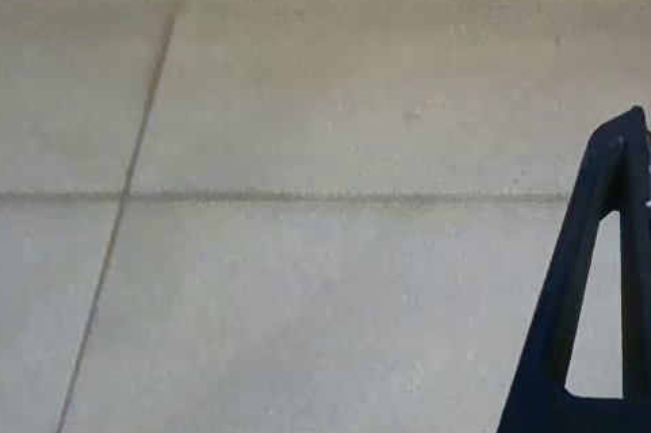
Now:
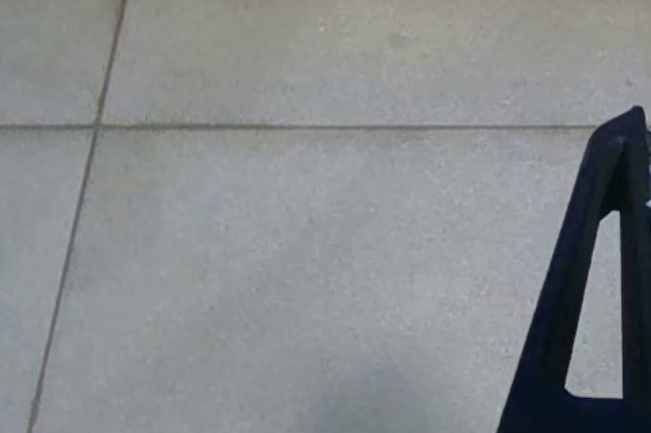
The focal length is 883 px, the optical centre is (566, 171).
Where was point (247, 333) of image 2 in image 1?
[259, 393]
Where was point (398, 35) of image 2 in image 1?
[411, 113]
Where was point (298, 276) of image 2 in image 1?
[310, 338]
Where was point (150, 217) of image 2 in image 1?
[171, 281]
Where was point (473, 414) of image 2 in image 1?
out of view
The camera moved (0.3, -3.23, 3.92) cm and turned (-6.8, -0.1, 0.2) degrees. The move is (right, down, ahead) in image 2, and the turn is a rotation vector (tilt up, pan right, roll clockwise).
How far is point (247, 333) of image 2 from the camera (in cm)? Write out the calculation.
Same point in image 1: (259, 393)
Lens distortion: small
Without the rotation = (259, 393) rotated by (6.8, 0.1, -0.2) degrees = (268, 285)
Parallax in y = 285 - 333 = -48 px
Pixels from centre = 285 - 171 = 114 px
Depth = (focal length * move down - pixels from centre * move ahead) / parallax = (883 * (-3.23) - 114 * 3.92) / (-48) = (-2852.09 - 446.88) / (-48) = -3298.97 / (-48) = 68.7 cm
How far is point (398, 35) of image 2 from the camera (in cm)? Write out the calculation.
Same point in image 1: (411, 113)
Lens distortion: small
Without the rotation = (411, 113) rotated by (6.8, 0.1, -0.2) degrees = (410, 7)
Parallax in y = 7 - 35 = -28 px
Pixels from centre = 7 - 171 = -164 px
Depth = (focal length * move down - pixels from centre * move ahead) / parallax = (883 * (-3.23) - (-164) * 3.92) / (-28) = (-2852.09 - (-642.88)) / (-28) = -2209.21 / (-28) = 78.9 cm
